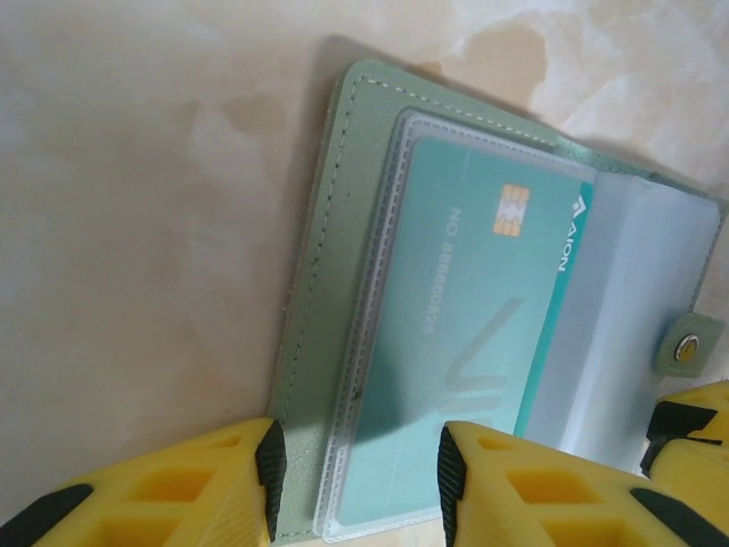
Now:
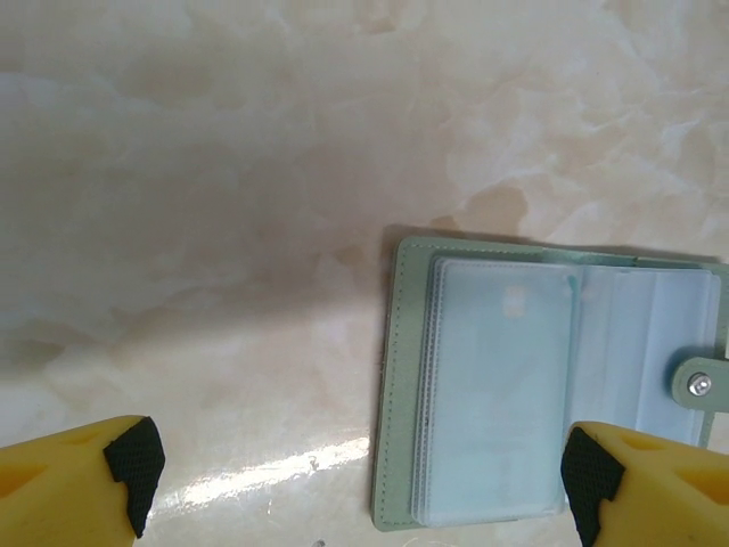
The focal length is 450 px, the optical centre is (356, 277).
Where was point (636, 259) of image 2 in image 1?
[652, 172]
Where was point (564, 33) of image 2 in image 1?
out of view
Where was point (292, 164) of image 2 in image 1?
out of view
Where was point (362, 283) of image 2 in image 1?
[280, 171]
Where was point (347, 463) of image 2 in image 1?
hidden
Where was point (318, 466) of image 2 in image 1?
hidden
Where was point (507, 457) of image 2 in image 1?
hidden
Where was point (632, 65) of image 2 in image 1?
out of view
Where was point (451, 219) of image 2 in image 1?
[439, 70]
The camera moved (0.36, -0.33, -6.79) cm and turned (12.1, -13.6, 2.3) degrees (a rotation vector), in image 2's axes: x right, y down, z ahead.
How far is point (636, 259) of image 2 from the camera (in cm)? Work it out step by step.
In image 1: (652, 172)
Lens distortion: small
With the camera's turn undone = (652, 172) rotated by (-12.1, 13.6, -2.3) degrees = (819, 241)
Disparity in x = 819 − 636 = 183 px
Pixels from centre = 819 − 356 = 463 px
Depth = (focal length × move right − pixels from centre × move ahead) / disparity = (450 × 0.36 − 463 × (-6.79)) / 183 = (162 − (-3143.77)) / 183 = 3305.77 / 183 = 18.1 cm
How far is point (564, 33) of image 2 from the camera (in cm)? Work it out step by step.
In image 1: out of view, so can't triangulate
Depth by eye ≈ 16.6 cm
